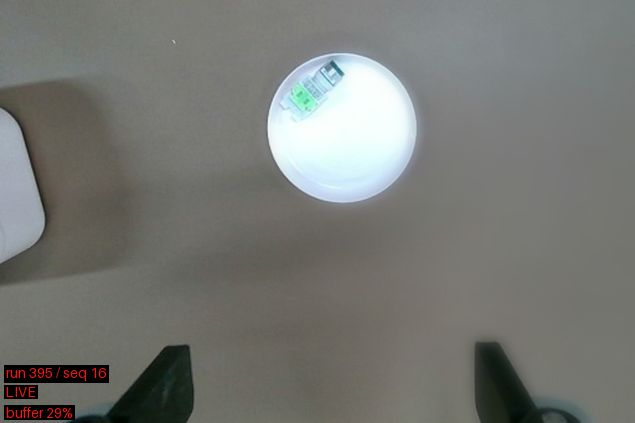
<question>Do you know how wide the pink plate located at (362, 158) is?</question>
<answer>18.7 cm.</answer>
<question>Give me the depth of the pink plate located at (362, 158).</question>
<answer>61.4 cm.</answer>
